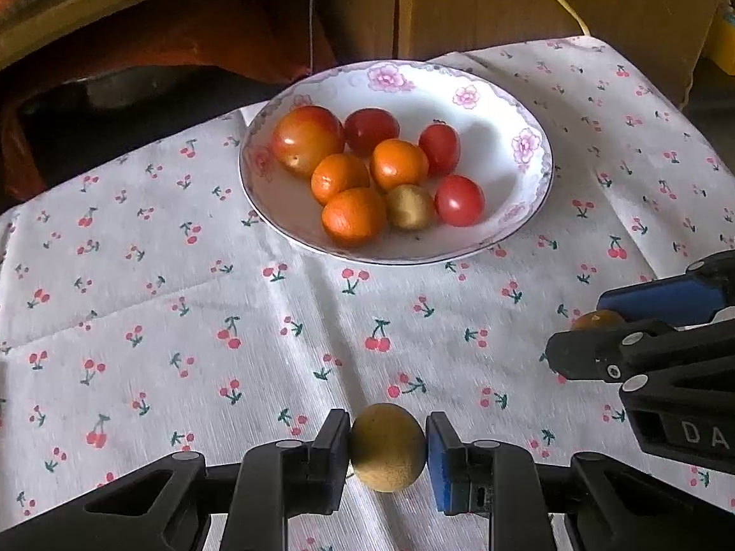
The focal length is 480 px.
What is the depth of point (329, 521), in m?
0.184
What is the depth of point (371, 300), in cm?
24.1
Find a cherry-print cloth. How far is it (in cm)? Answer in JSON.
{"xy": [131, 318], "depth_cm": 23.2}
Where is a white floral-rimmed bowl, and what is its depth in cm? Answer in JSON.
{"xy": [507, 152], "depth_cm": 27.8}
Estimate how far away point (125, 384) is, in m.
0.212
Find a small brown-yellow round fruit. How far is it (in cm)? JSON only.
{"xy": [386, 436], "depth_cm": 13.9}
